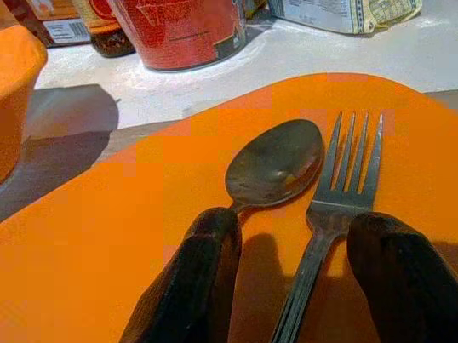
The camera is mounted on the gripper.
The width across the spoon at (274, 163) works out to 4.6 cm.
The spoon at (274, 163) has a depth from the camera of 14.1 cm.
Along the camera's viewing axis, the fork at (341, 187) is 13.6 cm out.
